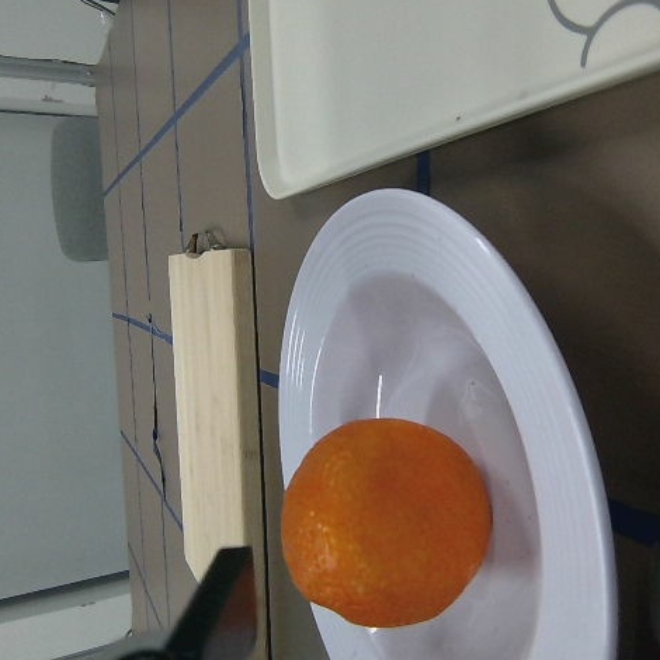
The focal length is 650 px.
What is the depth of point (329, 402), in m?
0.31
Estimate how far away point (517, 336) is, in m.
0.17
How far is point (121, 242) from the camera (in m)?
1.08
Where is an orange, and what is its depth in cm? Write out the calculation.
Location: (388, 520)
Endpoints: (295, 473), (477, 571)
Span in pixels = √((477 - 295)² + (571 - 473)²) = 207 px
Actual span ≈ 7.0 cm
Depth = focal length · actual span / span in pixels = 650 · 7.0 / 207 = 22.0 cm
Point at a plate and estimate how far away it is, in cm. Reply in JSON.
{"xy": [413, 323], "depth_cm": 25.7}
